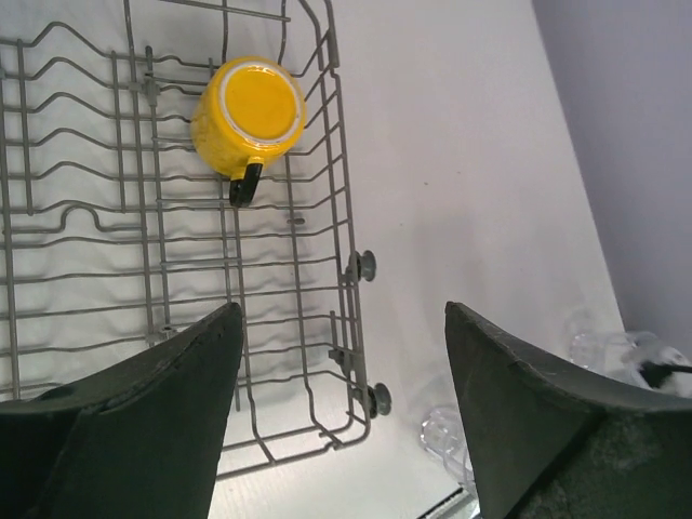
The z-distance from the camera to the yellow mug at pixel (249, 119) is 34.1 centimetres.
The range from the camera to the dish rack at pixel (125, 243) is 37.8 centimetres.
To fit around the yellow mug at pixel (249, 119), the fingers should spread 7.8 centimetres.
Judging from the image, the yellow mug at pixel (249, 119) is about 10.9 centimetres long.
